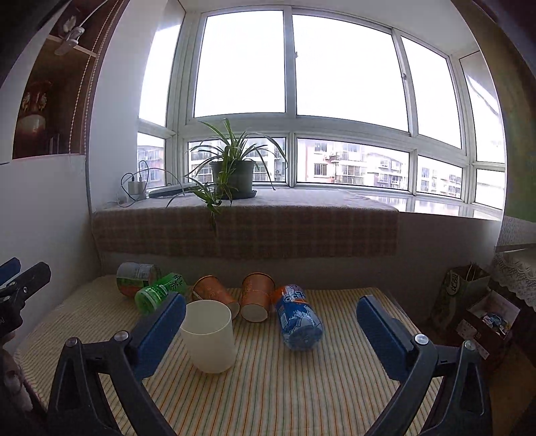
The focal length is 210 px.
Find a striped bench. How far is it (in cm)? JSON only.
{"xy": [301, 385], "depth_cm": 23.4}
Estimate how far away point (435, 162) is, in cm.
124.6
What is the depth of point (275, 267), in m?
0.530
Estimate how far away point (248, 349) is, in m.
0.309
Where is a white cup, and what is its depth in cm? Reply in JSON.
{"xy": [209, 335], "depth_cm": 22.2}
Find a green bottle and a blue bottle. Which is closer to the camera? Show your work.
Green bottle: at (161, 292), depth ≈ 36.6 cm
Blue bottle: at (297, 320), depth ≈ 29.9 cm
Compare the depths: 29.9 < 36.6
Answer: blue bottle
